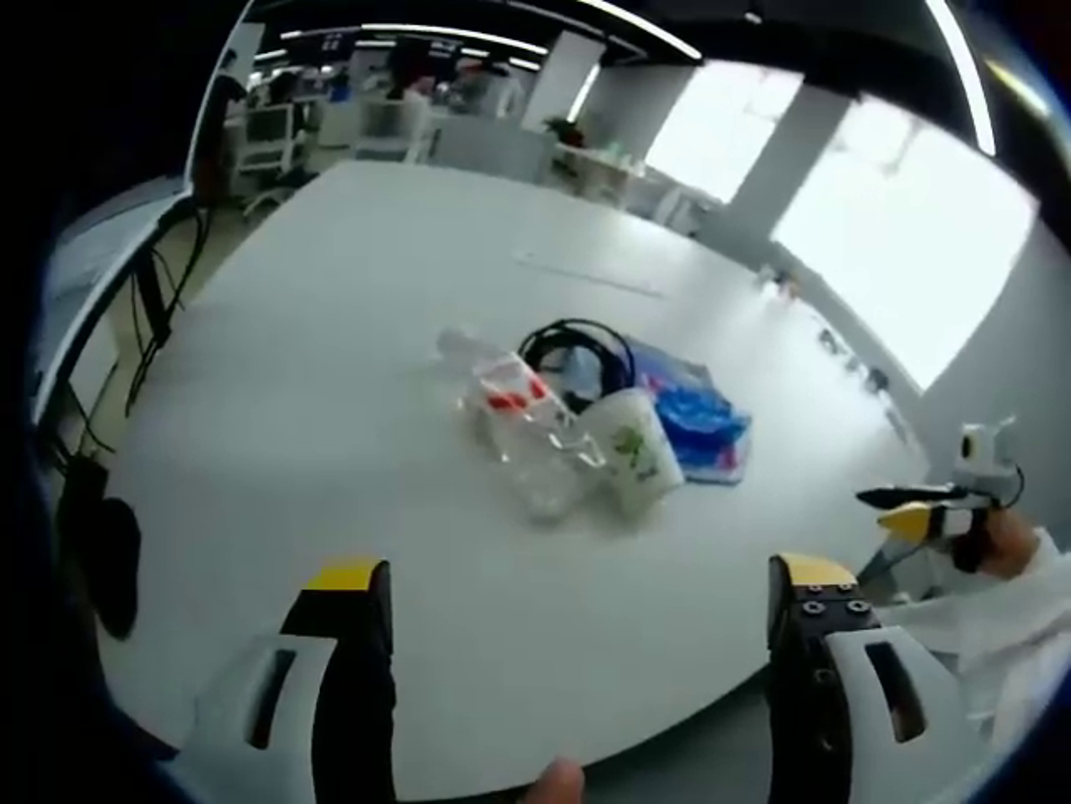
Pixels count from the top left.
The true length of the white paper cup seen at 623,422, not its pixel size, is 8 cm.
